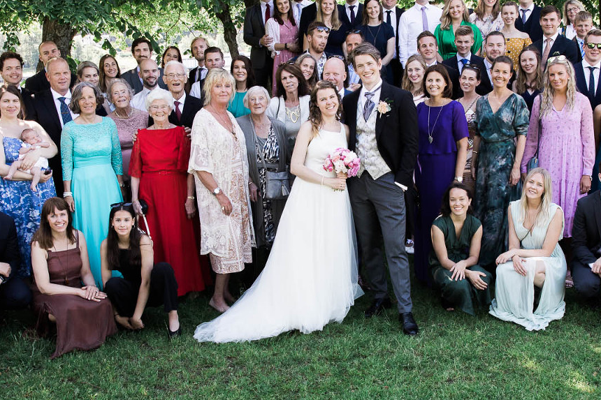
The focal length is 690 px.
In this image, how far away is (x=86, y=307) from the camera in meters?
5.47

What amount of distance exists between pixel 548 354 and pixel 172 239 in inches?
135

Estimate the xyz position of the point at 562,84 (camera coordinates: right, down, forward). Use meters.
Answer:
(2.42, -1.07, 6.25)

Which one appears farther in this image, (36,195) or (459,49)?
(459,49)

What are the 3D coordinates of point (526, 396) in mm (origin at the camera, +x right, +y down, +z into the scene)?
(1492, 1295, 4455)

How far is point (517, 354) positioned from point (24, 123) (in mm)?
4580

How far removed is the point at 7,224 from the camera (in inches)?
231

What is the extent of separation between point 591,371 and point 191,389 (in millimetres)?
2836

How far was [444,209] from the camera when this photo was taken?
20.6 ft

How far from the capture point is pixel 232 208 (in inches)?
244

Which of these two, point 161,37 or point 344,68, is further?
point 161,37

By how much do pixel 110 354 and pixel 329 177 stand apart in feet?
7.31

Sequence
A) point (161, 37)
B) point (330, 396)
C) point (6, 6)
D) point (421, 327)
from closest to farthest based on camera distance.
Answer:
point (330, 396) → point (421, 327) → point (6, 6) → point (161, 37)

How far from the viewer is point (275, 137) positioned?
6558 millimetres

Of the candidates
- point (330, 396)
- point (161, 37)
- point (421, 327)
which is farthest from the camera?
point (161, 37)

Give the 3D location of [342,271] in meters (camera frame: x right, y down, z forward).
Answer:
(0.37, 0.62, 6.00)

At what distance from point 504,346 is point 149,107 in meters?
3.64

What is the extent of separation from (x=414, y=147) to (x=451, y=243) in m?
1.04

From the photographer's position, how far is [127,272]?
5.87 m

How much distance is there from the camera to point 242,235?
6335mm

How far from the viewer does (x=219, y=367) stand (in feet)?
16.9

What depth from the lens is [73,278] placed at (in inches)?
226
